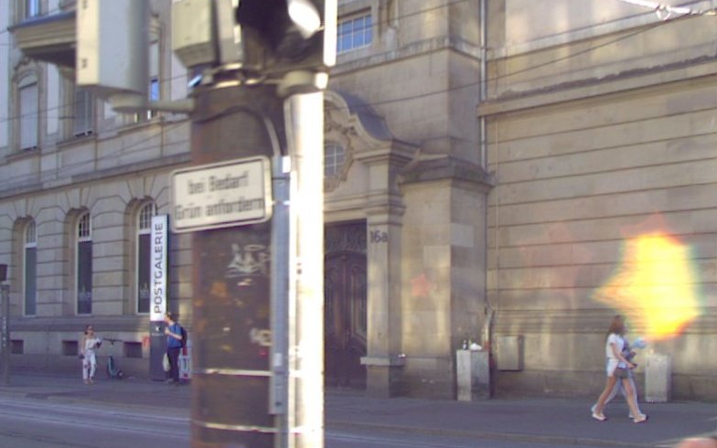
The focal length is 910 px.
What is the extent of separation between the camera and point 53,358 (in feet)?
96.2

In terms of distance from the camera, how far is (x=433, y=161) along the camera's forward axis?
20.3 m

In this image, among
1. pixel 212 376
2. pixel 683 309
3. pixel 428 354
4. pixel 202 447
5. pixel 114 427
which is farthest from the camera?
pixel 212 376

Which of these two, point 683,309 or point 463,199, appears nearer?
point 683,309

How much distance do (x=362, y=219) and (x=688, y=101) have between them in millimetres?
7009

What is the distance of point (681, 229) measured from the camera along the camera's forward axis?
60.1ft

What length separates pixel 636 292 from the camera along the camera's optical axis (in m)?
18.7

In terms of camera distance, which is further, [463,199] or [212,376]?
[212,376]

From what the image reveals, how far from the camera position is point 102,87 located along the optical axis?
3.33 m

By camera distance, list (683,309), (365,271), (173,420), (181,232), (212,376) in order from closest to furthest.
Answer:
(173,420), (683,309), (365,271), (212,376), (181,232)

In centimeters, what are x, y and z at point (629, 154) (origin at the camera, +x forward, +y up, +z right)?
(1876, 128, 528)

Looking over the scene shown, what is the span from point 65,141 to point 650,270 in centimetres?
1994

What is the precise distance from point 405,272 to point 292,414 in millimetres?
4782

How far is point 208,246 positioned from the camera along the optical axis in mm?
26107

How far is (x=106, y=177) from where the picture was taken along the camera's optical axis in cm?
2823

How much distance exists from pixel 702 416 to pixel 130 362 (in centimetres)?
1749

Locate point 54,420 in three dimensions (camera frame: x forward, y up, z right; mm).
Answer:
(16628, -3605, -5766)

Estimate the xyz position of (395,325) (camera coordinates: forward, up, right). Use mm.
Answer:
(20137, -2186, 796)

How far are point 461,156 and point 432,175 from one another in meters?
1.02

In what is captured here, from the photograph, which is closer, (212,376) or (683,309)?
(683,309)

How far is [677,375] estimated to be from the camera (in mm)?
17808

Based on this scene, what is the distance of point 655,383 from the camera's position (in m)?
17.6

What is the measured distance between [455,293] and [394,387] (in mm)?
2370
